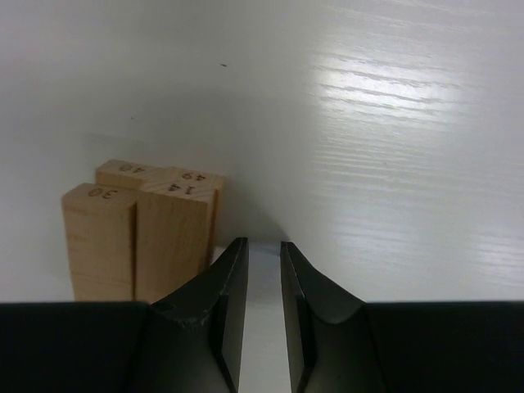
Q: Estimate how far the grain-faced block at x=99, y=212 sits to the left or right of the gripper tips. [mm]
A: Estimate: 57 millimeters to the left.
